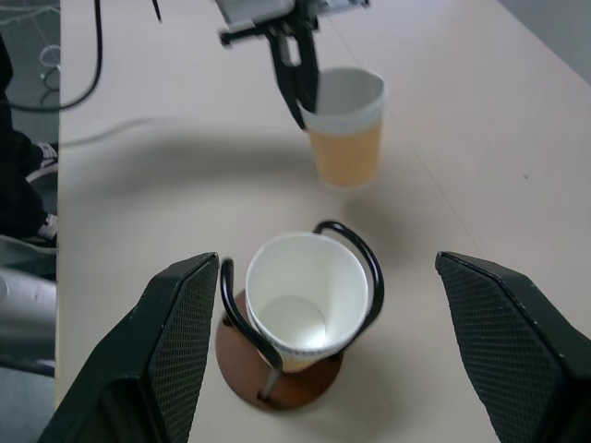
Check if point (432, 159) is closer to camera than point (311, 427). Return a boolean.

false

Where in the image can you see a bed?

not found

Could you check which is nearer to the camera, the tapered tan-yellow paper cup near (346, 128) or point (162, 115)?

tapered tan-yellow paper cup near (346, 128)

